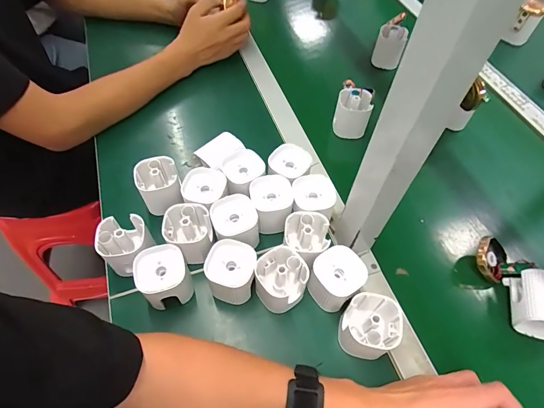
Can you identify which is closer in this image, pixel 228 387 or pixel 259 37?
pixel 228 387

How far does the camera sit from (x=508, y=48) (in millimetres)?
758

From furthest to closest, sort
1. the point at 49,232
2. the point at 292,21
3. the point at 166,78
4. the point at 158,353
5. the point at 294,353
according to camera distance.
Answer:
the point at 292,21
the point at 49,232
the point at 166,78
the point at 294,353
the point at 158,353

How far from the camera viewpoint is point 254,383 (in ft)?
1.080

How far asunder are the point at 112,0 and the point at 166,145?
0.546 m

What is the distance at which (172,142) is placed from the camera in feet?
1.886

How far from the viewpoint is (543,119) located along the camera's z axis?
2.046 ft

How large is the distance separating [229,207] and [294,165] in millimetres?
112

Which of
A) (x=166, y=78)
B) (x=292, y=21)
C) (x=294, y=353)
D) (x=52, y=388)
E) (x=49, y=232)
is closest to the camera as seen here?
(x=52, y=388)

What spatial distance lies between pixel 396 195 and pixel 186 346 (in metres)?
0.260

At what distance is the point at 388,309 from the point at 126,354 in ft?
0.883

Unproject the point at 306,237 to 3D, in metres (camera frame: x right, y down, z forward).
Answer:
(0.041, 0.040, 0.412)

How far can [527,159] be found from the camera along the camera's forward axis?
0.581 m

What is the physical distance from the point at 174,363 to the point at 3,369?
13.4 centimetres

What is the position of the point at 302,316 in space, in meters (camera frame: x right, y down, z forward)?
(0.037, 0.140, 0.423)

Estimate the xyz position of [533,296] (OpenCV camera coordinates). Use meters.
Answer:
(0.300, 0.106, 0.393)

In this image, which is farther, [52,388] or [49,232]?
[49,232]

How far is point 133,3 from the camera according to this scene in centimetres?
78.7

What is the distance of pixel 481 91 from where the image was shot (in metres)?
0.510

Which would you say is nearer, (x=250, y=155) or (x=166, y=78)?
(x=250, y=155)

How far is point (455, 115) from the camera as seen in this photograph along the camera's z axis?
21.53 inches

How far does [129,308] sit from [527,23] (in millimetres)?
924

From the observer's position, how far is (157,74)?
0.636 metres
